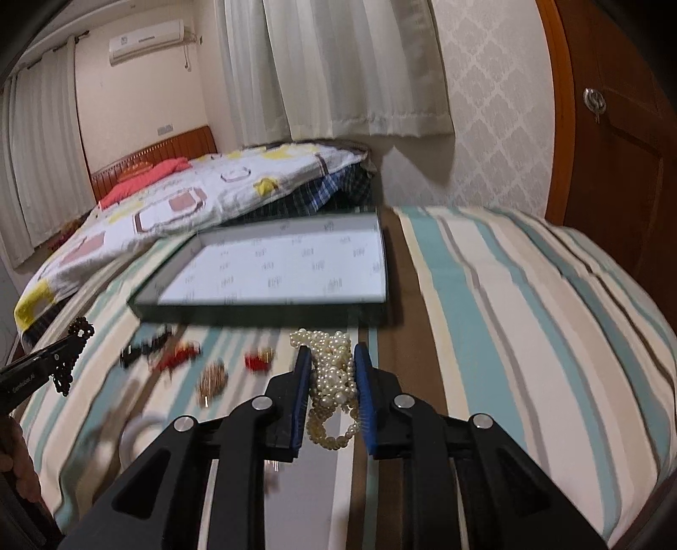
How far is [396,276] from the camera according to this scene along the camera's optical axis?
0.291 metres

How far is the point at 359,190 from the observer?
1.042 meters

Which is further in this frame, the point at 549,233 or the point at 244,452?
the point at 549,233

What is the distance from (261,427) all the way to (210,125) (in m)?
3.060

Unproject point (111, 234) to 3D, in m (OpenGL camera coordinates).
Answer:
(-0.702, 0.176, -0.593)

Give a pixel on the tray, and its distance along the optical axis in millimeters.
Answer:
[262,313], 238 millimeters

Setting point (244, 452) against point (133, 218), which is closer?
point (244, 452)

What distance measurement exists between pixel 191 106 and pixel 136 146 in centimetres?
73.9

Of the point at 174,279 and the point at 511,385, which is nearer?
the point at 511,385

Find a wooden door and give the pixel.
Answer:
[622,140]

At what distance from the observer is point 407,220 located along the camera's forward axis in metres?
0.395

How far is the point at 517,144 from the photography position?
0.515 m

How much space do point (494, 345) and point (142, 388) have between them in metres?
0.342

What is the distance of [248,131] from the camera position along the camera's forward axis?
134.5 centimetres

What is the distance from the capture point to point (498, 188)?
645 millimetres

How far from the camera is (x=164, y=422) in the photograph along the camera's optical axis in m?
0.168

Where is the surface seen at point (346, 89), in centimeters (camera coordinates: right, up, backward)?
(5.8, 75.3, -75.8)

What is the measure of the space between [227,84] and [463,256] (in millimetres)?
1940

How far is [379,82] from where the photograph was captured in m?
0.679
